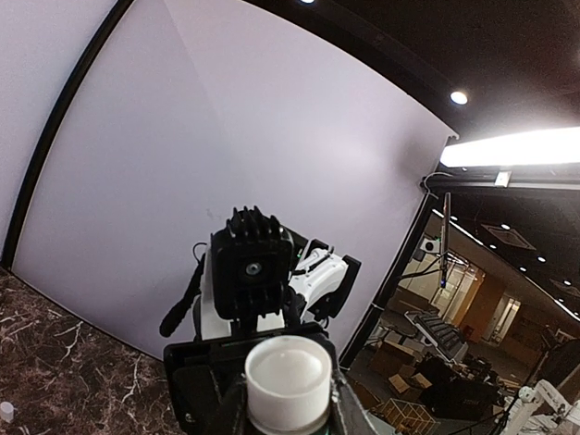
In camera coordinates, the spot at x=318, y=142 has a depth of 0.78m.
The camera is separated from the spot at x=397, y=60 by 2.27m.
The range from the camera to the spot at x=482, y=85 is 2.14m.
